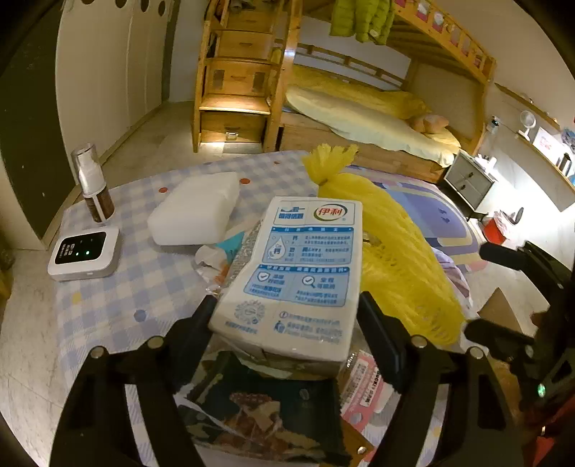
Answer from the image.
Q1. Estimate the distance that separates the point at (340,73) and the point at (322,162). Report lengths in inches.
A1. 108.0 inches

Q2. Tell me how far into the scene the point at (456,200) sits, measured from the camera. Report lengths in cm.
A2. 148.1 centimeters

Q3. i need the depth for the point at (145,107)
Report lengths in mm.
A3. 1360 millimeters

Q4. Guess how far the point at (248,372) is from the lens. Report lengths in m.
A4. 0.099 meters

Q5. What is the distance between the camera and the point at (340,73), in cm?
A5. 200.1 centimeters

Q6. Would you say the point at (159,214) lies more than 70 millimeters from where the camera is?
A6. yes

